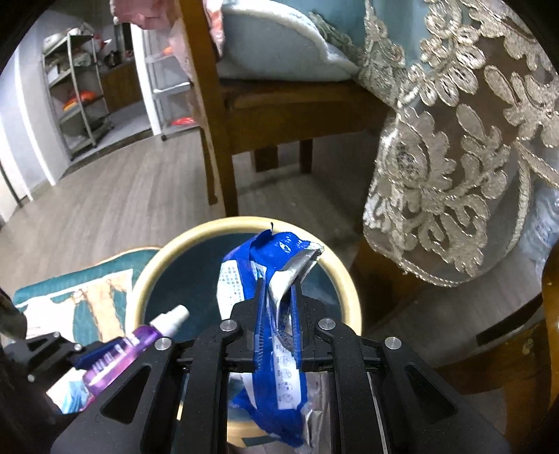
bin position in the image = x=164, y=251
depth at the bottle = 12.1 centimetres.
the blue wet-wipe packet depth = 10.4 centimetres.
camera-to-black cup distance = Can't see any black cup.
